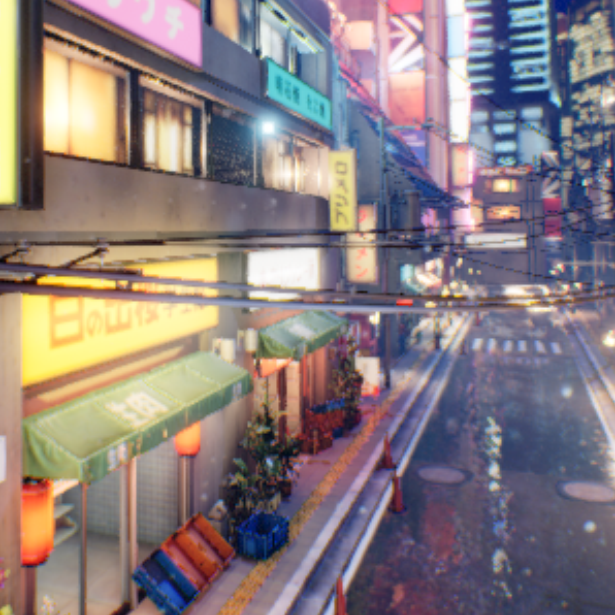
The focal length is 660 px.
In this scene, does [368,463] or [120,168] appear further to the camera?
[368,463]

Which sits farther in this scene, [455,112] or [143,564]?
[455,112]

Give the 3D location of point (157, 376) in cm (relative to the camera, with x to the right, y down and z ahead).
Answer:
(-241, 103, 1060)

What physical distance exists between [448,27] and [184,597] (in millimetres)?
50614

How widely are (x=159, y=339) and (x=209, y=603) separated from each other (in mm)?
4123

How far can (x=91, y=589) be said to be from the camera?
1134 centimetres

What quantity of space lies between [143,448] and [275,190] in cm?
862

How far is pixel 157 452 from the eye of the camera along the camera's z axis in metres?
12.8

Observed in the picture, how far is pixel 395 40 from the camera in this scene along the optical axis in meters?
50.4

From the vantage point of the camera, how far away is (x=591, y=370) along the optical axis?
29.7 m

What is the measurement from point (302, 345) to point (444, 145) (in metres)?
40.6

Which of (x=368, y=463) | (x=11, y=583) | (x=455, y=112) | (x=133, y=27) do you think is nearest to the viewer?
(x=11, y=583)

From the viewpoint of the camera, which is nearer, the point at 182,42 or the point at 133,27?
the point at 133,27

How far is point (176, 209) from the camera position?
35.9 feet

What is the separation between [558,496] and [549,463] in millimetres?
2221

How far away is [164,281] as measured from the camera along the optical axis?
9.83ft

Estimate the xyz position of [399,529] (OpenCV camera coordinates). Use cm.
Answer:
(174, 428, 1435)

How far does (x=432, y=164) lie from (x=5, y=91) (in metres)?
48.4

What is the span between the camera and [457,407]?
930 inches

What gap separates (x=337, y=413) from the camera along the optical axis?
63.8 ft

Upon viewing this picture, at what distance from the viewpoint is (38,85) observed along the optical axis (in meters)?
6.19

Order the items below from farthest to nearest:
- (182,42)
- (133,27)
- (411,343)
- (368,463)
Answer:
(411,343) → (368,463) → (182,42) → (133,27)

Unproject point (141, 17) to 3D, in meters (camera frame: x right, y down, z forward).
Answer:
(-2.53, -4.41, 9.27)
